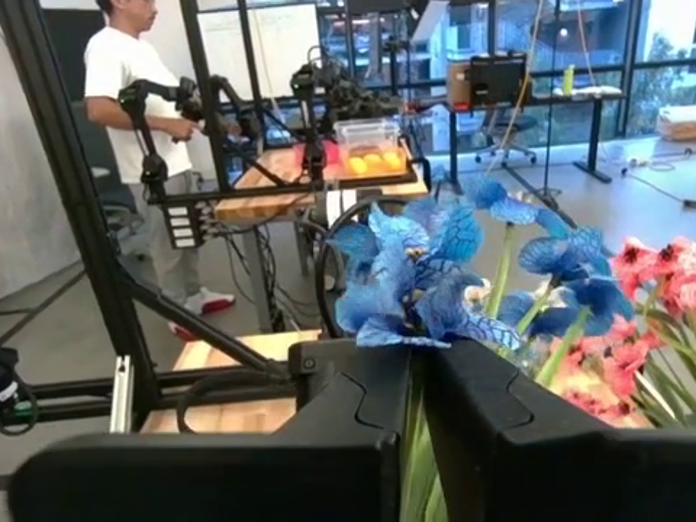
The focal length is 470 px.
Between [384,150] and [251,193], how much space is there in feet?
2.106

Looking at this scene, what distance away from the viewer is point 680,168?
4022 mm

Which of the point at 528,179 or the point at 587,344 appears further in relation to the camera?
the point at 528,179

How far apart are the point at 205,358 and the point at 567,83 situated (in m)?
4.203

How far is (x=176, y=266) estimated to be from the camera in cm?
224.2

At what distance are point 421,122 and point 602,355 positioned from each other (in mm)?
4473

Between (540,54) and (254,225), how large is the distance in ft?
12.325

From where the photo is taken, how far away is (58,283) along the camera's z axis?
3.314 meters

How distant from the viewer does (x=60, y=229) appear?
10.991 feet

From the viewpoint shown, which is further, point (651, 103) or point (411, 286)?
point (651, 103)

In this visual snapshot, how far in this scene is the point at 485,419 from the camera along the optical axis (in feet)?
0.204

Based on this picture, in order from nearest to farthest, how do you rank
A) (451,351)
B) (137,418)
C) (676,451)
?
(676,451)
(451,351)
(137,418)

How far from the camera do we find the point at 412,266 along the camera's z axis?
9.6 centimetres

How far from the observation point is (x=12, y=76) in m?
3.032

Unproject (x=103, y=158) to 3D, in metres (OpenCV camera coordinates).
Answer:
(-1.570, -0.661, 3.114)

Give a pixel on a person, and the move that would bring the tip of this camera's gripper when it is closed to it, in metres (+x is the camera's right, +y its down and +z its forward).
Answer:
(113, 61), offset (-0.946, -0.812, 1.803)

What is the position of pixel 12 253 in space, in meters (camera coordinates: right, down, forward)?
(-2.120, -0.052, 3.091)

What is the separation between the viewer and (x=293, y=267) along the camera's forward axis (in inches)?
108.17
